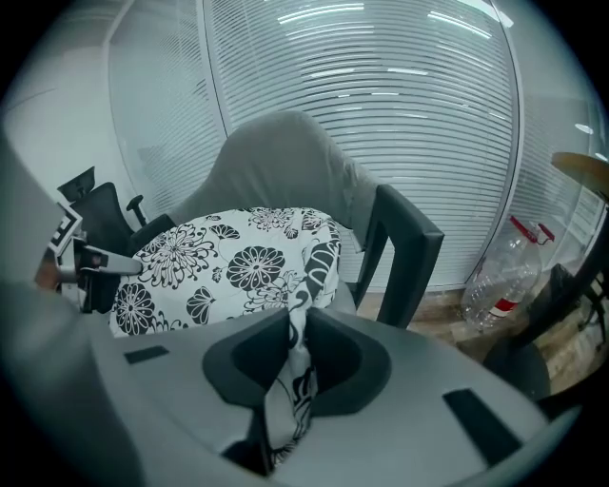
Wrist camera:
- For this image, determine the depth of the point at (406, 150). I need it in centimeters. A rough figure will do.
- About 34 centimeters.
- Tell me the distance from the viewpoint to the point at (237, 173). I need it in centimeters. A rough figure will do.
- Looks like 35 centimeters.
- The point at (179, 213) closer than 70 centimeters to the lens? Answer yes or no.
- yes
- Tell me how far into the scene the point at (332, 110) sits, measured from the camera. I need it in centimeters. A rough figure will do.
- Somewhere near 34 centimeters.
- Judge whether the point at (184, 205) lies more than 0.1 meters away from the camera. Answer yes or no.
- yes
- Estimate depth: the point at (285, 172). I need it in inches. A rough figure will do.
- Depth: 13 inches.
